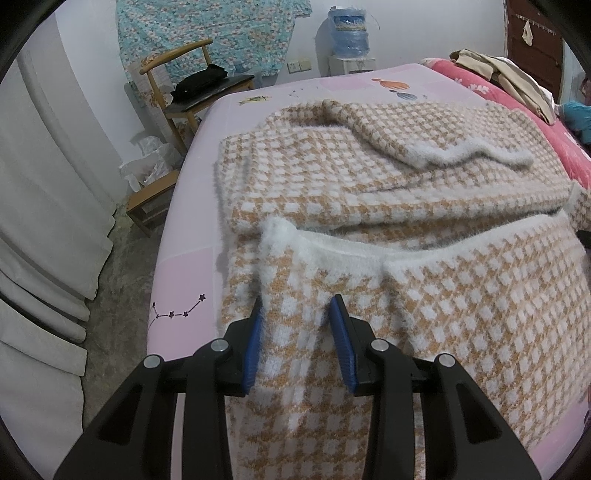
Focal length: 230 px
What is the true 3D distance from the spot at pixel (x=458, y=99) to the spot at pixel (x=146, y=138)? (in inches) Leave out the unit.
63.7

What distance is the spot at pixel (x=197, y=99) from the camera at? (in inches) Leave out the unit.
29.7

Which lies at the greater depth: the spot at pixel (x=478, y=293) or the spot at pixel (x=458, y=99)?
spot at pixel (x=458, y=99)

